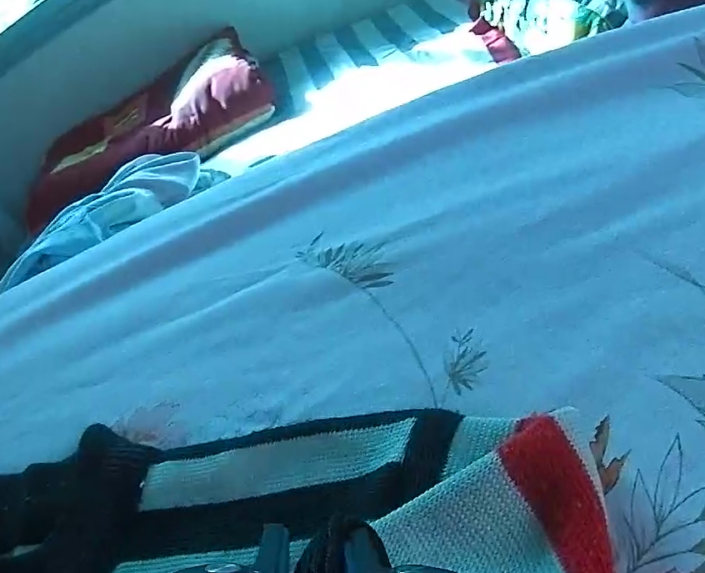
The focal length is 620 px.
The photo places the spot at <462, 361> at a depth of 8.9 inches.
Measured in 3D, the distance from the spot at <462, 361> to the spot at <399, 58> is 45.8 inches.
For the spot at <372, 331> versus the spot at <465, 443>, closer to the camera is the spot at <465, 443>.
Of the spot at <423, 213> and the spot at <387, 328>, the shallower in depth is the spot at <387, 328>.
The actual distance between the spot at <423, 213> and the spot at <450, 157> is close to 1.9 inches.
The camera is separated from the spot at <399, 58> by 49.9 inches.
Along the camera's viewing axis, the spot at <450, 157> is 12.8 inches out.
